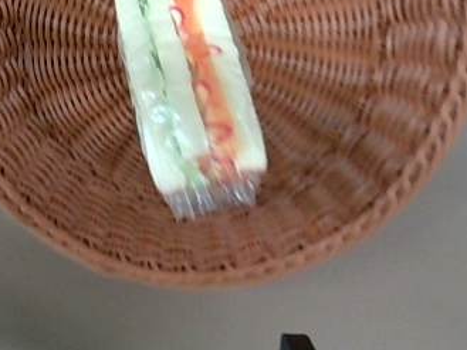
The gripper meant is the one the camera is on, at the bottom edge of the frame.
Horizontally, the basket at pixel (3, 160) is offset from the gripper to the left.
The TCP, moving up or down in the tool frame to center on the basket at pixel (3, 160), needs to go 28 mm up.
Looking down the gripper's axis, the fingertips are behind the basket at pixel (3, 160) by 170 mm.
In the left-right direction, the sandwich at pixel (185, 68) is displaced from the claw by 23 mm to the right.
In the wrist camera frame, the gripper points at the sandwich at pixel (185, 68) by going up.
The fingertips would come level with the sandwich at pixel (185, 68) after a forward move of 97 mm.
